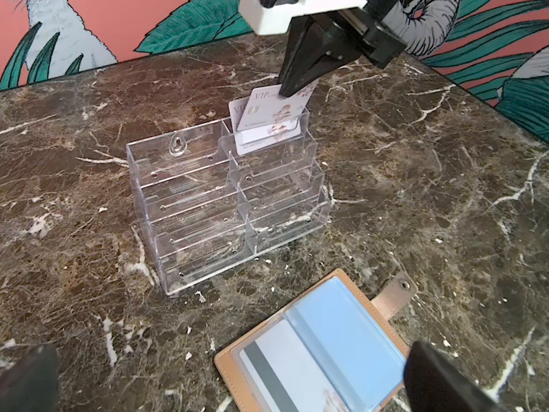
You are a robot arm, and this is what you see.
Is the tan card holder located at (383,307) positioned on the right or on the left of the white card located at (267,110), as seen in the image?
Right.
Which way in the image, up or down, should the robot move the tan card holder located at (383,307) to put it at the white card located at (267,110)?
Up.
